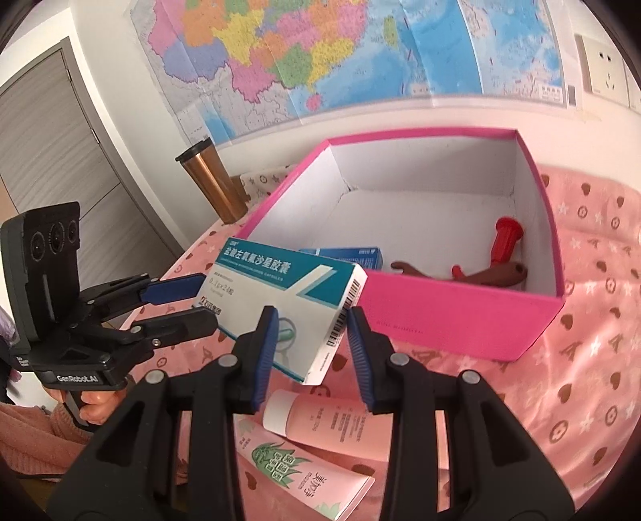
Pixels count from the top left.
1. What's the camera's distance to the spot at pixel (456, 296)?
12.7 centimetres
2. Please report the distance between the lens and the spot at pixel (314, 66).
31.8 centimetres
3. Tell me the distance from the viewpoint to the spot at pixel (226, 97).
46.2 centimetres
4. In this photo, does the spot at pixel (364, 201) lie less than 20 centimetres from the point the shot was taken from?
No
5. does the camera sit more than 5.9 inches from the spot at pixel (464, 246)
Yes
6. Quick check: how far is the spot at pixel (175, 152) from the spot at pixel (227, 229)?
51.6 centimetres
